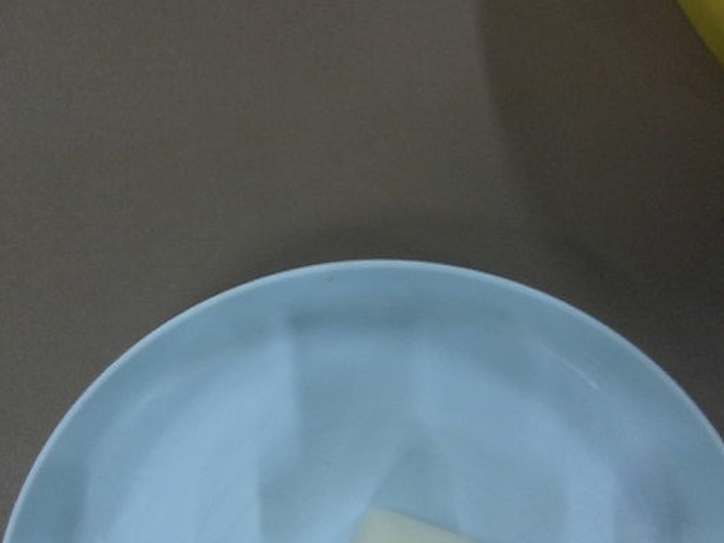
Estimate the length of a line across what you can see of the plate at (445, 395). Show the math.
Physical span ≈ 15.3 cm
Edges: (48, 440), (719, 440)
Span in pixels = 719 − 48 = 671 px
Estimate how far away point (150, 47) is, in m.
0.17
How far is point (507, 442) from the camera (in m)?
0.17
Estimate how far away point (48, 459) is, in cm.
15.2
